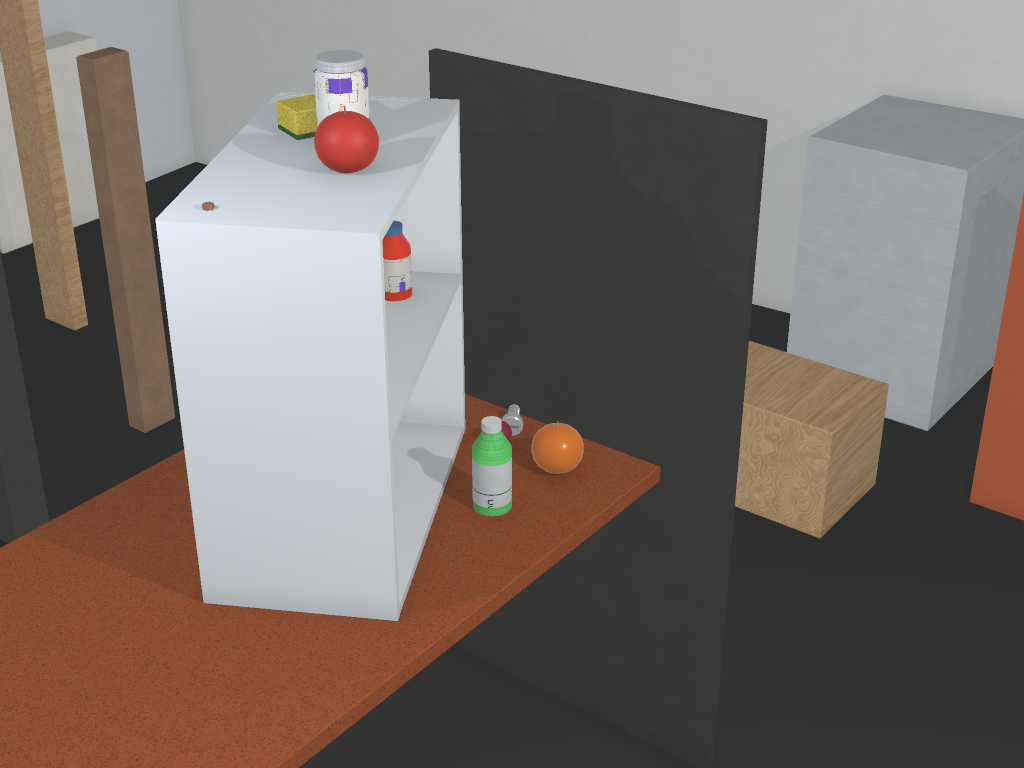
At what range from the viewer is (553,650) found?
3047 millimetres

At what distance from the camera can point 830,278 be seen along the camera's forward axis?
160.62 inches

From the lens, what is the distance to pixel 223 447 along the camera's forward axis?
1.908 meters

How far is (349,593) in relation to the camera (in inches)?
78.39

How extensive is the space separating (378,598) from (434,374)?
51.7 cm

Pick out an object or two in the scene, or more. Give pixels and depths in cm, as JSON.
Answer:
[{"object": "bolt", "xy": [514, 419], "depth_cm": 242.1}]

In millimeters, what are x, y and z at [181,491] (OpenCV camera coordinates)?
(-518, 168, 2290)

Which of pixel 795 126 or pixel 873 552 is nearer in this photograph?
pixel 873 552

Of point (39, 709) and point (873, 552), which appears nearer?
point (39, 709)

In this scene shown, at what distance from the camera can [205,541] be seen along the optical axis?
1986 millimetres

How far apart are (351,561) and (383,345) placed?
33.5 centimetres

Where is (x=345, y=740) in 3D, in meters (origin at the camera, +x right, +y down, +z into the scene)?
(-0.340, 0.728, 2.985)

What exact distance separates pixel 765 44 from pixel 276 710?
10.294 ft

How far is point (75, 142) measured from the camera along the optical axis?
528.8 cm

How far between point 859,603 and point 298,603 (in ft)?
5.815

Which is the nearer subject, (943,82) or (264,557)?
(264,557)

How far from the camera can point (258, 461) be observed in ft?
6.267

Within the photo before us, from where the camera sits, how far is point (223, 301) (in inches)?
71.04
